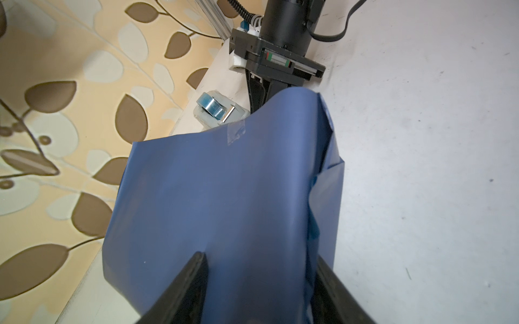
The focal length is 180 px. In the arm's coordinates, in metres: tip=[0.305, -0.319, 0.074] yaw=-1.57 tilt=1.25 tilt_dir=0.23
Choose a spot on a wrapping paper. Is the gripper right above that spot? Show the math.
Wrapping paper: at (219, 182)
Spot straight below the gripper: (259, 263)
Gap right in the image ≈ -0.023 m
Gap up in the image ≈ 0.047 m
Image right, in the arm's axes = (cos(yaw), sin(yaw)) = (cos(-1.57), sin(-1.57)) = (0.001, -1.000)
Image up, in the arm's axes = (-sin(yaw), cos(yaw)) = (1.000, 0.001)
Move = gap right · image right + gap up · image up = -0.023 · (0.001, -1.000) + 0.047 · (1.000, 0.001) = (0.047, 0.023) m
Target = tip + move = (0.305, -0.319) + (0.047, 0.023) = (0.352, -0.296) m
Length of the move = √(0.047² + 0.023²) = 0.052 m
Lined up (within 0.02 m)? 0.052 ≥ 0.02, so no
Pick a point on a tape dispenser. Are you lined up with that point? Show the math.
Tape dispenser: at (219, 112)
Spot straight below the gripper: (259, 263)
Gap right in the image ≈ -0.083 m
Gap up in the image ≈ 0.208 m
Image right, in the arm's axes = (cos(yaw), sin(yaw)) = (cos(-1.57), sin(-1.57)) = (0.001, -1.000)
Image up, in the arm's axes = (-sin(yaw), cos(yaw)) = (1.000, 0.001)
Move = gap right · image right + gap up · image up = -0.083 · (0.001, -1.000) + 0.208 · (1.000, 0.001) = (0.208, 0.083) m
Target = tip + move = (0.305, -0.319) + (0.208, 0.083) = (0.513, -0.236) m
Length of the move = √(0.208² + 0.083²) = 0.224 m
Lined up (within 0.02 m)? 0.224 ≥ 0.02, so no
